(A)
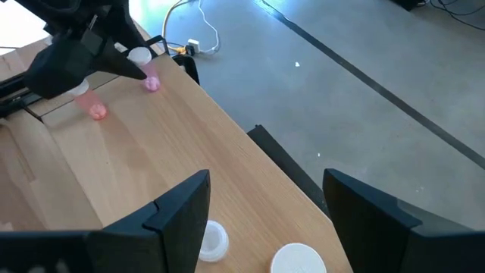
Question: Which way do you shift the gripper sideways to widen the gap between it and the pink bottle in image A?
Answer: Right

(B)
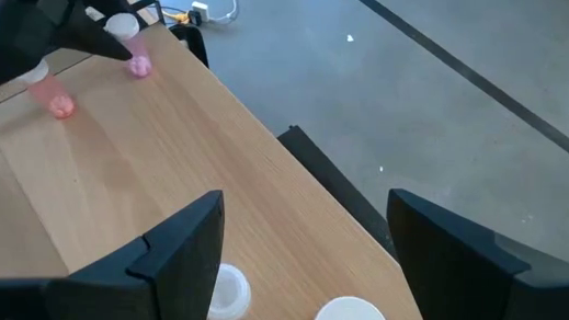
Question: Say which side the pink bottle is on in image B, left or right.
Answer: Left

